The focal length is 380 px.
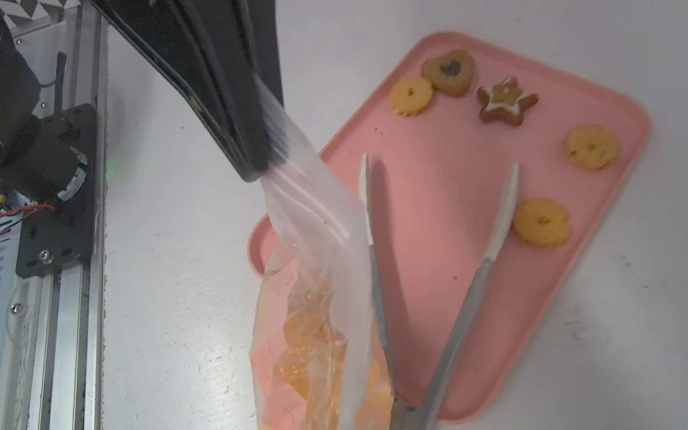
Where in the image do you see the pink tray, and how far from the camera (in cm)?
[566, 267], 29.8 cm

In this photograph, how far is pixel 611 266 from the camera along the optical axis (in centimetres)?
29.9

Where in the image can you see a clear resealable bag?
(319, 243)

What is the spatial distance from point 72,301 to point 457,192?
350mm

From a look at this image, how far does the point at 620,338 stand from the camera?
10.75 inches

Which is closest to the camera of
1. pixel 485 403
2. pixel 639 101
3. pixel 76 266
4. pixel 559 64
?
pixel 485 403

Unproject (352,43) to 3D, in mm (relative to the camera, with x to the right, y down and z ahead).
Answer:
(7, -181, 457)

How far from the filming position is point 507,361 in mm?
268

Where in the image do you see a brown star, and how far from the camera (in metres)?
(508, 96), 0.370 metres

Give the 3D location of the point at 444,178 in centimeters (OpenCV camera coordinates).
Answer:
(8.6, -2.8, 34.8)

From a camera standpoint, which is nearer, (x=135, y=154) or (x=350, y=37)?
(x=135, y=154)

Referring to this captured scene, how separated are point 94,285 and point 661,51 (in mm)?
570

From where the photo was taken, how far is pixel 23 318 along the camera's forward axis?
310mm

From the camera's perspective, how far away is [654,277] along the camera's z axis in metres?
0.293

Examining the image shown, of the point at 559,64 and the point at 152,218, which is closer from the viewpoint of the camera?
the point at 152,218

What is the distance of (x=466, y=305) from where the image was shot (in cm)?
28.7

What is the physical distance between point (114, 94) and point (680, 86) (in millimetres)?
580

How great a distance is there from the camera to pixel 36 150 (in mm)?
324

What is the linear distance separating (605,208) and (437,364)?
0.173 metres

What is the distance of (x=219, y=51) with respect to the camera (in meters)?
0.096
